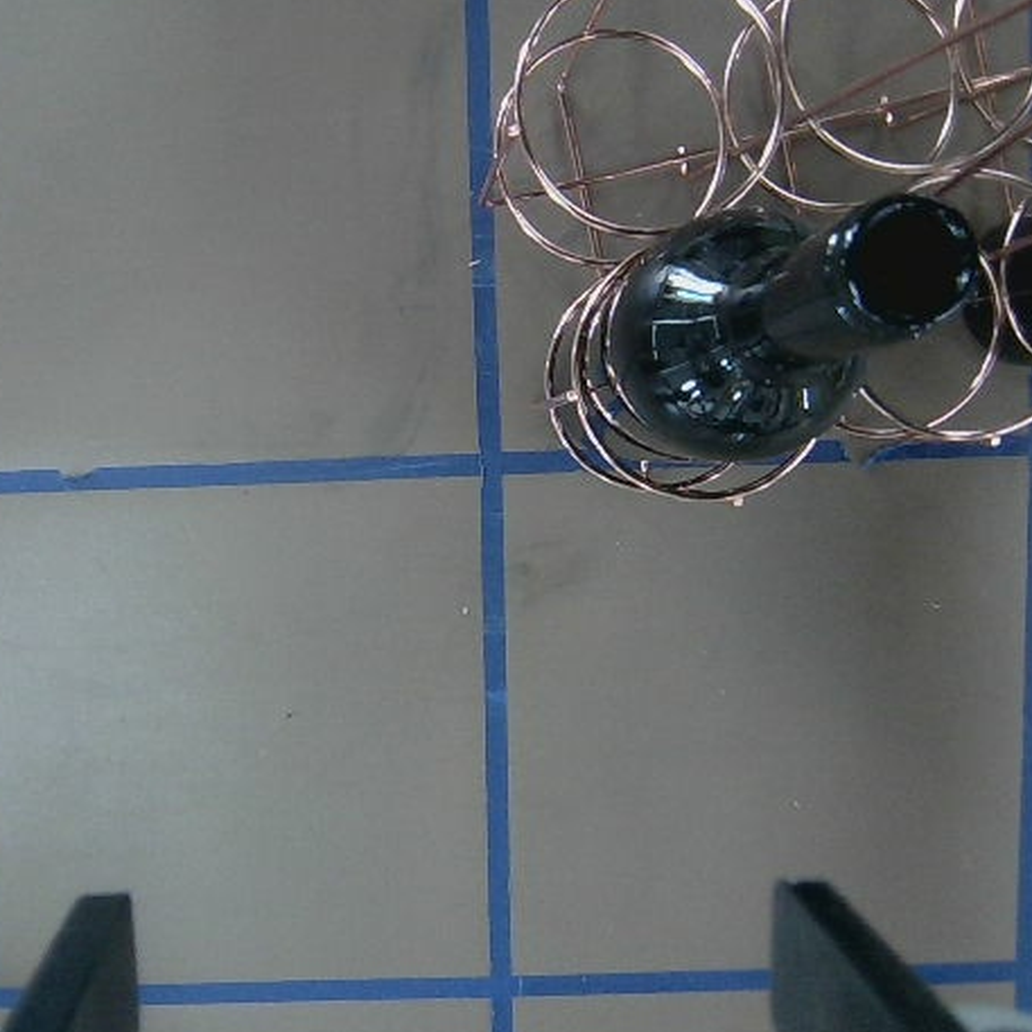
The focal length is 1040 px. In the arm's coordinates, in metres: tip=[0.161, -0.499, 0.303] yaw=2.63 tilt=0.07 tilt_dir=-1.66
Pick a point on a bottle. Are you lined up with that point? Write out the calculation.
Bottle: at (748, 326)
Where the gripper would land: (417, 632)
Offset right in the image ≈ 0.082 m
Offset up in the image ≈ 0.103 m
Image right, in the arm's axes = (cos(yaw), sin(yaw)) = (cos(2.63), sin(2.63)) = (-0.872, 0.490)
Image up, in the arm's axes = (-sin(yaw), cos(yaw)) = (-0.490, -0.872)
Move = offset right · image right + offset up · image up = 0.082 · (-0.872, 0.490) + 0.103 · (-0.490, -0.872) = (-0.122, -0.050) m
Goal = tip + move = (0.161, -0.499) + (-0.122, -0.050) = (0.039, -0.549) m
Length of the move = √((-0.122)² + (-0.050)²) = 0.132 m
Lined up (within 0.02 m)? 0.132 ≥ 0.02, so no
